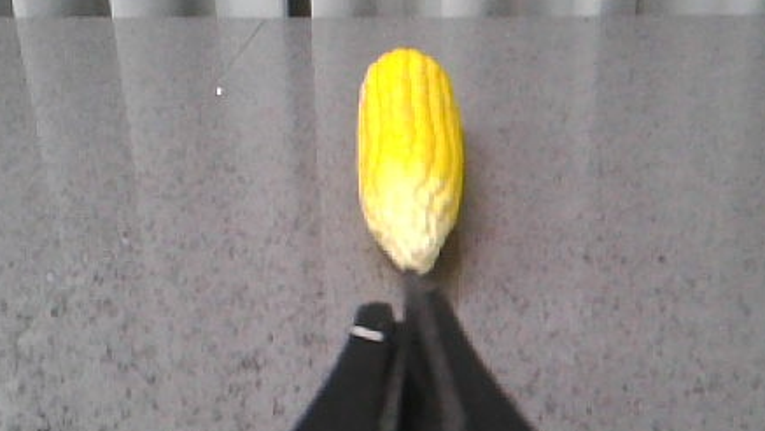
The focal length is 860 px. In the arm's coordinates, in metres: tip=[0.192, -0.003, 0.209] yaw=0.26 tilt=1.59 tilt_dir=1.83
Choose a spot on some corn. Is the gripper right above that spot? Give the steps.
Corn: at (410, 156)
Spot straight below the gripper: below the image
Error right in the image ≈ 0.000 m
Error up in the image ≈ 0.217 m
Image right, in the arm's axes = (cos(yaw), sin(yaw)) = (cos(0.26), sin(0.26)) = (0.966, 0.257)
Image up, in the arm's axes = (-sin(yaw), cos(yaw)) = (-0.257, 0.966)
Move = error right × image right + error up × image up = 0.000 × (0.966, 0.257) + 0.217 × (-0.257, 0.966) = (-0.056, 0.210) m
Target = tip + move = (0.192, -0.003) + (-0.056, 0.210) = (0.136, 0.207) m
Length of the move = √((-0.056)² + 0.210²) = 0.217 m
Lined up (within 0.02 m)? 0.217 ≥ 0.02, so no
